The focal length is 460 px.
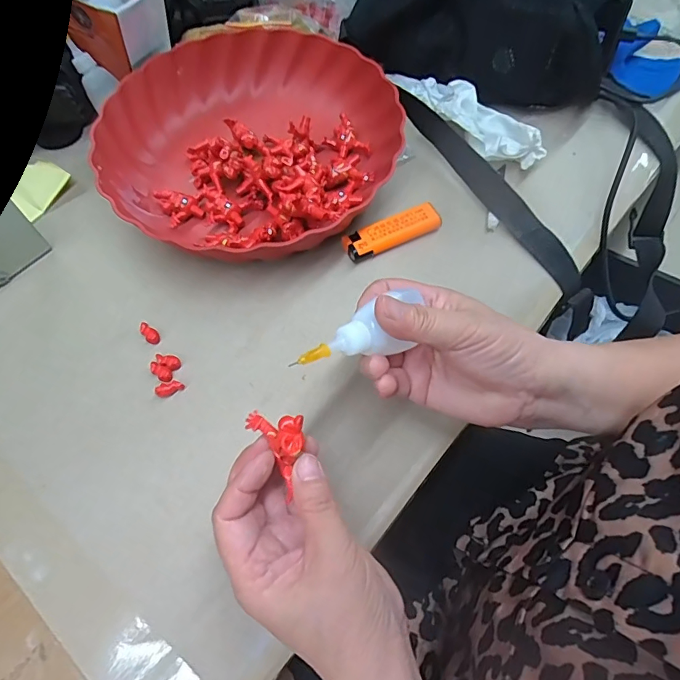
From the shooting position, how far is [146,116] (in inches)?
16.38

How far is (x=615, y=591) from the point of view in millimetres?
181

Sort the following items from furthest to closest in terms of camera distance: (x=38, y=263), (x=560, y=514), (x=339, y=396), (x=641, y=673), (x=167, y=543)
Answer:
1. (x=38, y=263)
2. (x=339, y=396)
3. (x=167, y=543)
4. (x=560, y=514)
5. (x=641, y=673)

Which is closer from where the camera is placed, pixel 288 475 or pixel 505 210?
pixel 288 475

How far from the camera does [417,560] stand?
1.454 ft

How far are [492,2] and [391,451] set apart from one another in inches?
15.50

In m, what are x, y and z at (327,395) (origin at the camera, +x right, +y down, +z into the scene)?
(-0.009, 0.038, 0.313)

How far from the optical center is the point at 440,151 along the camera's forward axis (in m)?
0.411

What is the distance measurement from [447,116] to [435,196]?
0.074m

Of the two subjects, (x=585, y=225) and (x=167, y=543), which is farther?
(x=585, y=225)

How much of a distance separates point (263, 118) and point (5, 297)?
0.279 m

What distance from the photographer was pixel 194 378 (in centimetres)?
31.8

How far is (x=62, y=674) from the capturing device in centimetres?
24.0

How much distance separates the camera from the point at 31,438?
0.297 m

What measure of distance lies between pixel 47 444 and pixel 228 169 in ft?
0.805

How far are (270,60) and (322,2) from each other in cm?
14.3

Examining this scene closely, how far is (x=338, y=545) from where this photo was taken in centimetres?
21.7

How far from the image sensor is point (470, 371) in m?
0.249

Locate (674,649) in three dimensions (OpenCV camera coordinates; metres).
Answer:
(0.113, 0.104, 0.154)

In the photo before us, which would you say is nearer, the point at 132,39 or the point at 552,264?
the point at 552,264

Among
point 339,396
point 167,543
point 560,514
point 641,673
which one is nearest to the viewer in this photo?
point 641,673

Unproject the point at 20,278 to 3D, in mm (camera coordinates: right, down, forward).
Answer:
(-246, -47, 351)

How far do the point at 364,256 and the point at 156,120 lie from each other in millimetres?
242
